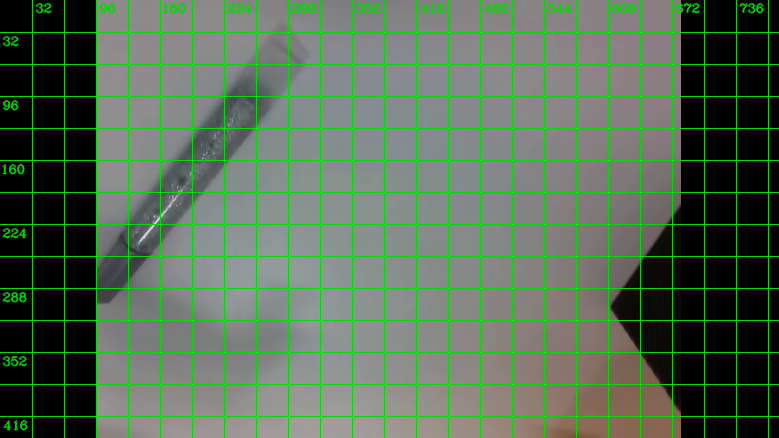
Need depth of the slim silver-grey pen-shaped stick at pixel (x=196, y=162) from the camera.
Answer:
~20.8 centimetres
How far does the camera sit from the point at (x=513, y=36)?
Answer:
~20.2 centimetres
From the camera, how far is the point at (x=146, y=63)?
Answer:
~20.5 centimetres
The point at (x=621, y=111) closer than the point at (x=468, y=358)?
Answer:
Yes
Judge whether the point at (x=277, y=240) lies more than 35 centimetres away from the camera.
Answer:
No
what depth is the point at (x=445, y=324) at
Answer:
~25.1 centimetres
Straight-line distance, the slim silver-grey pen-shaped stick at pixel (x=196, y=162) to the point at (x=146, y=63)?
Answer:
~4.0 centimetres
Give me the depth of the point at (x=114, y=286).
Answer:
~23.0 centimetres
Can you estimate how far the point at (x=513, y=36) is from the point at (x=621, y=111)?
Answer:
~5.1 centimetres
